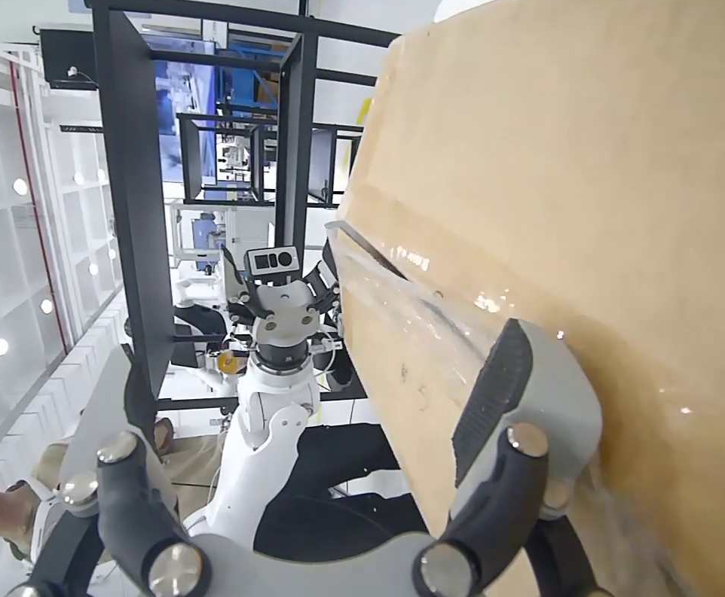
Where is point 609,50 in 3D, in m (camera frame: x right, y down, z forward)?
(0.058, -0.058, 0.086)

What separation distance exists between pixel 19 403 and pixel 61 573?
19.188ft

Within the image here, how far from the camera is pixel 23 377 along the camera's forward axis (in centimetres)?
412.6

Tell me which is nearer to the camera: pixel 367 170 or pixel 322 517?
pixel 367 170

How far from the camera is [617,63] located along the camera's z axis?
83 millimetres

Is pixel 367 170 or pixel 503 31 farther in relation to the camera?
pixel 367 170

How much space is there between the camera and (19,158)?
160.33 inches

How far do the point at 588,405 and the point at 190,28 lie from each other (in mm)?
3394

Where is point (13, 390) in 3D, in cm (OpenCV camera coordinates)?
(-432.9, 116.0, 398.2)

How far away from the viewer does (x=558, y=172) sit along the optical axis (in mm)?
97

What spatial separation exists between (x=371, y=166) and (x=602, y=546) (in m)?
0.20

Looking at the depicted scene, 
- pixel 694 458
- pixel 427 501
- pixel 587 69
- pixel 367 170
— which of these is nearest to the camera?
pixel 694 458

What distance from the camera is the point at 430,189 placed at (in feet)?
0.51

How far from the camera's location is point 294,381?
16.13 inches

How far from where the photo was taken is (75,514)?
6.4 cm

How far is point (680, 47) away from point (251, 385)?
0.43 m

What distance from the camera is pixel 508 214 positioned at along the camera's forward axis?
0.11 meters

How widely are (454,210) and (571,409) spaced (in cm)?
8.5

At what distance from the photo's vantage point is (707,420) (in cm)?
6.7

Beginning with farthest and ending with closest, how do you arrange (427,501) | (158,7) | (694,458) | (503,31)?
1. (158,7)
2. (427,501)
3. (503,31)
4. (694,458)

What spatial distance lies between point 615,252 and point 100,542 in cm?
12.4

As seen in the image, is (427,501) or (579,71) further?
(427,501)

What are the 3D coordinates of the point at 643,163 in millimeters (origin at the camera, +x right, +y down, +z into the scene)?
(58, -28, 77)
